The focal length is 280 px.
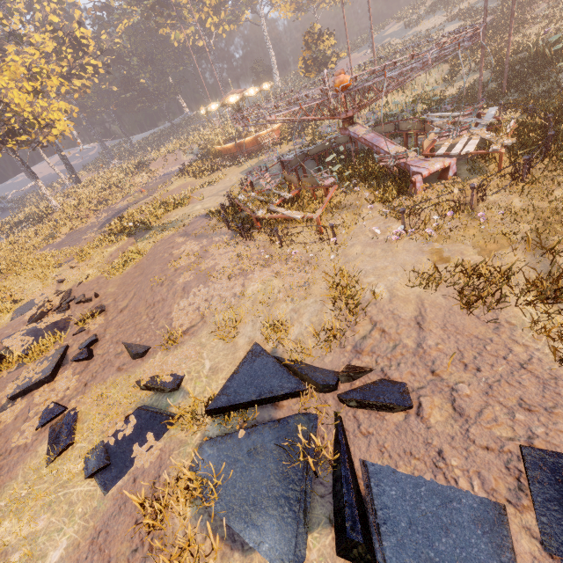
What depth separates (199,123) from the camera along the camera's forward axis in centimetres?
6375

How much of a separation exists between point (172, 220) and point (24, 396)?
11.1 m

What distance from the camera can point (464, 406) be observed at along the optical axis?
4414 millimetres

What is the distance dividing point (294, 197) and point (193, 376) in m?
9.00

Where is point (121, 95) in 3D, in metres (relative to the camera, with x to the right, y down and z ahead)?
(-33.69, -39.26, 59.41)

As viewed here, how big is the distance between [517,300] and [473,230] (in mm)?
2740

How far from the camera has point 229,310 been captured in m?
8.10

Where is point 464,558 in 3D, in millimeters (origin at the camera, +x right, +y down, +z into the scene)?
(2045, 3085, 3139)

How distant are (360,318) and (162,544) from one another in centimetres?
505

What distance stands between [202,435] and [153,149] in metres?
70.7

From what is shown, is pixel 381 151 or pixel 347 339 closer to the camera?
pixel 347 339

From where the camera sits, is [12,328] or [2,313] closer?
[12,328]

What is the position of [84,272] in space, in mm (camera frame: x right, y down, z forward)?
(-10357, -487, 14828)

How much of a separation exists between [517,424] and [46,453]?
9.05 meters

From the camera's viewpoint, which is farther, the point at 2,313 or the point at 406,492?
the point at 2,313

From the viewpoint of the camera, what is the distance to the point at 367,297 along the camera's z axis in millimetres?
6531

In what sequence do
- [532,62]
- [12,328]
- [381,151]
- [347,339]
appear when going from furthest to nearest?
1. [532,62]
2. [12,328]
3. [381,151]
4. [347,339]

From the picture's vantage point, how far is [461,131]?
950 centimetres

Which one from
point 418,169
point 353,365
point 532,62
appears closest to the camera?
point 353,365

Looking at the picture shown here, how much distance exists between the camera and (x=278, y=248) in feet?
32.3

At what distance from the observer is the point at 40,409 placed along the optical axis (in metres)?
7.43

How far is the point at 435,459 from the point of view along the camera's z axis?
157 inches

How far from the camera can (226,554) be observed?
12.7 feet
